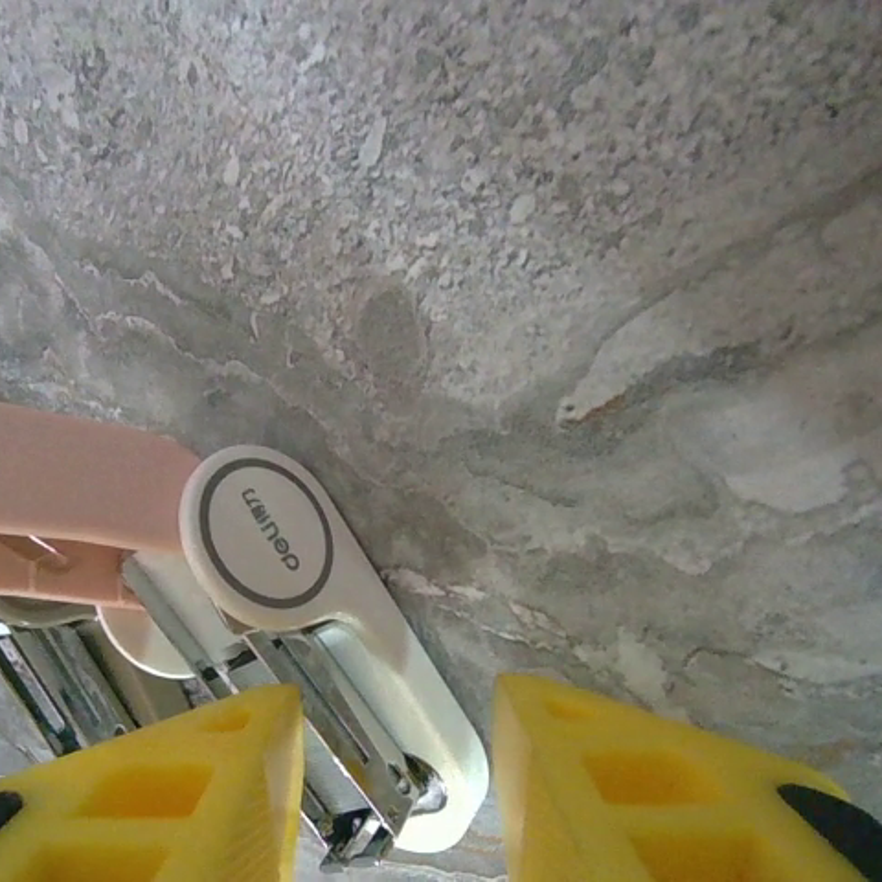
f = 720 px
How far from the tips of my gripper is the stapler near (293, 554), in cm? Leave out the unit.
2.5

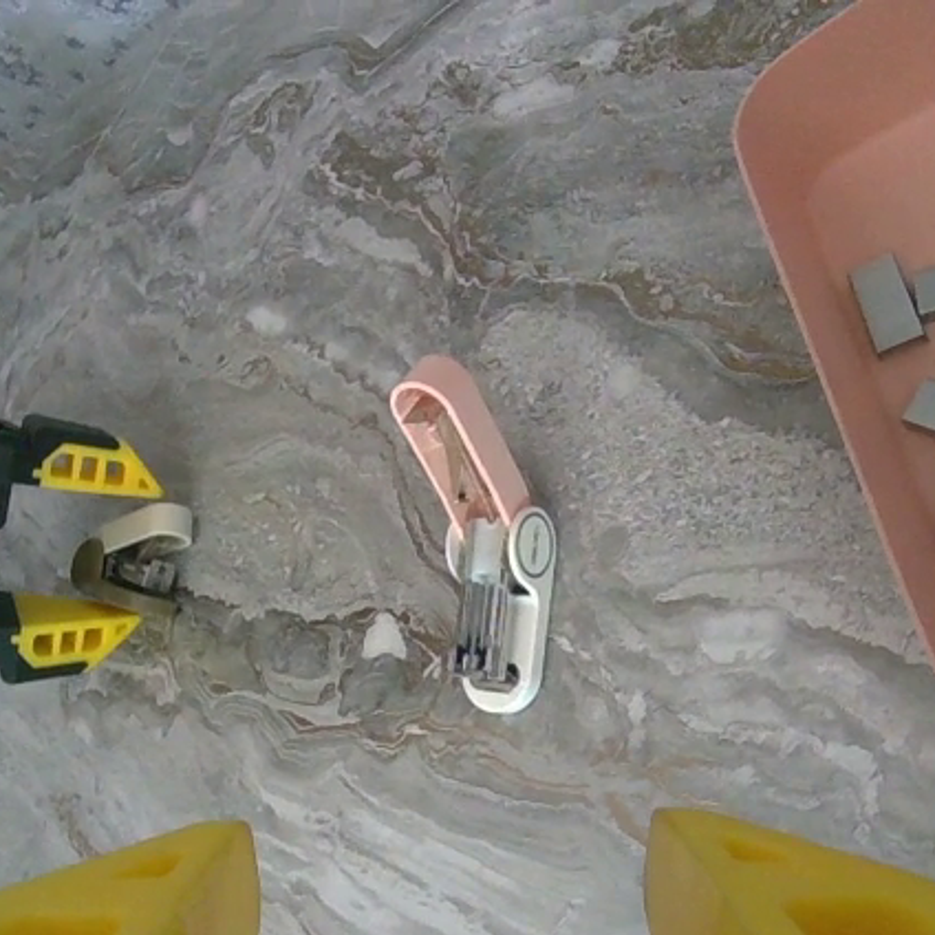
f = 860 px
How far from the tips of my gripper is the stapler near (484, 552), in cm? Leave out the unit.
18.7

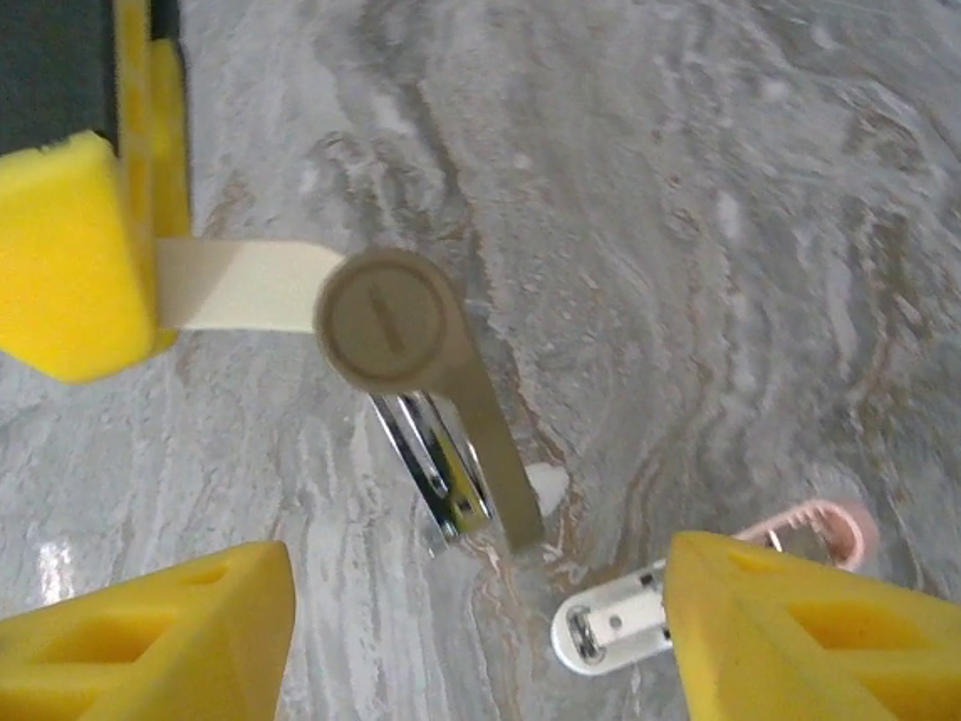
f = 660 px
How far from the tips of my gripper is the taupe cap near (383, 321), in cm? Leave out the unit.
4.3

